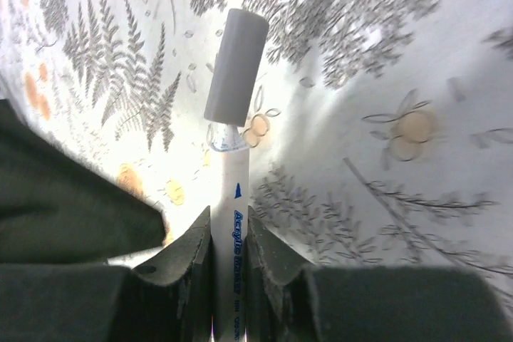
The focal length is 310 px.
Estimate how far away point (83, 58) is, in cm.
23.7
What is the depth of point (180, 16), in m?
0.154
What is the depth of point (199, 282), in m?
0.068
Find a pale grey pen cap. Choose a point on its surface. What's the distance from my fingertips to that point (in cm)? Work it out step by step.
Where the fingertips would meet: at (229, 212), depth ≈ 14.9 cm
Pale grey pen cap: at (246, 31), depth ≈ 8.0 cm
Ahead = object depth − fingertip depth = 8.0 − 14.9 = -6.9 cm
Right of the fingertips ≈ 0.5 cm
Down from the fingertips ≈ -5.5 cm
Straight-line distance = √(ahead² + right² + down²) = √((-6.9)² + 0.5² + (-5.5)²) = 8.8 cm
